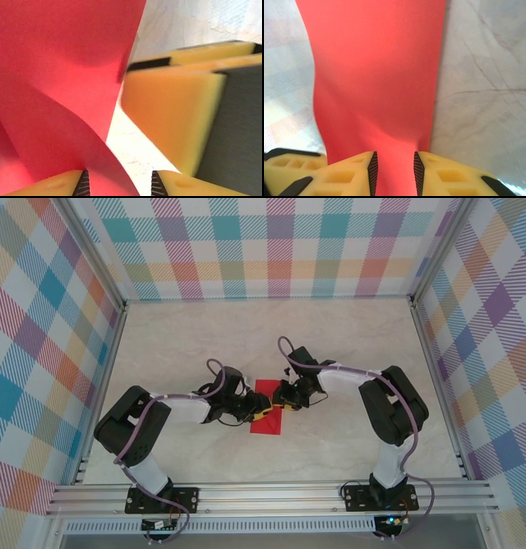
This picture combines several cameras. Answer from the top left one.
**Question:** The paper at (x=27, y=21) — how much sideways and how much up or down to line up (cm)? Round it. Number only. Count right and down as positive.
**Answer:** [-3, -5]

